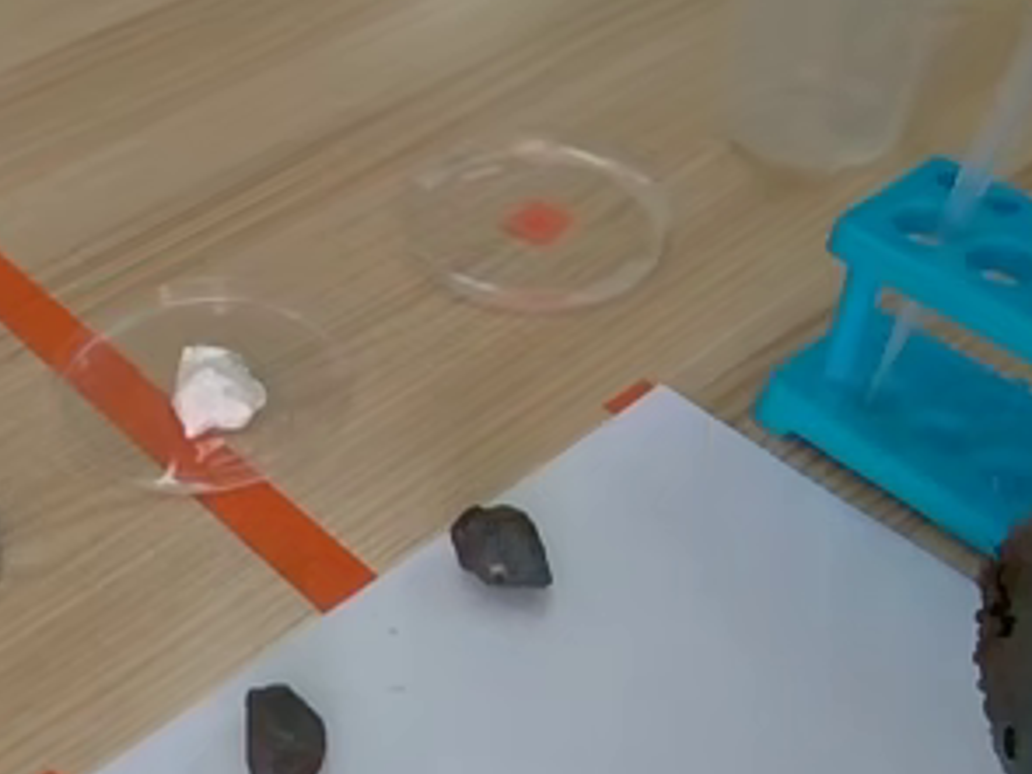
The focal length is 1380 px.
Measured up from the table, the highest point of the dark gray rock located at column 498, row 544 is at 2 cm.
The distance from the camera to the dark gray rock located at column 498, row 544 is 36 cm.
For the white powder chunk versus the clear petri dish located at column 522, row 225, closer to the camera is the white powder chunk.
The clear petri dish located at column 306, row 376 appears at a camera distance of 44 cm.
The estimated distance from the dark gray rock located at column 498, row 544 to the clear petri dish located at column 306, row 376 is 11 cm.
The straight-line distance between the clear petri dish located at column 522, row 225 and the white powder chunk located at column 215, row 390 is 14 cm.
